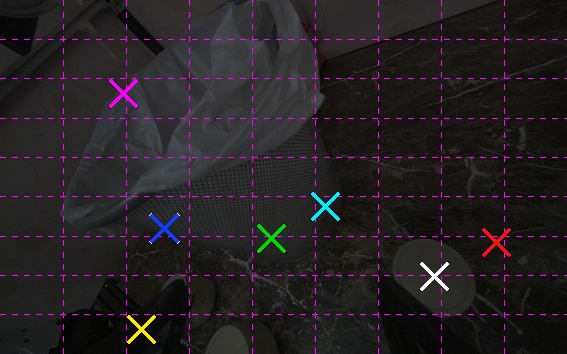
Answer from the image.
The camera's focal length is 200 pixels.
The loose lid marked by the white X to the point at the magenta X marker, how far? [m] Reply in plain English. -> It comes to 0.440 meters.
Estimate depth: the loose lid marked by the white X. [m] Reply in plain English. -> Approximately 0.233 meters.
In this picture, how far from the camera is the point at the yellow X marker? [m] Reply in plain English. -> 0.065 meters.
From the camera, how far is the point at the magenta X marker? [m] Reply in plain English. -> 0.256 meters from the camera.
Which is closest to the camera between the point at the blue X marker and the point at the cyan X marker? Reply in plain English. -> Pretty sure it's the point at the blue X marker.
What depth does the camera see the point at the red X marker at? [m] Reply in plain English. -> I'd say 0.232 meters.
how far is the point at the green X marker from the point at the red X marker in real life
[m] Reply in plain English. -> roughly 0.267 meters
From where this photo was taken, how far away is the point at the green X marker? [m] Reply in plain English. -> 0.256 meters, roughly.
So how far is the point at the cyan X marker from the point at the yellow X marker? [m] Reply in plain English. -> I'd say 0.242 meters.
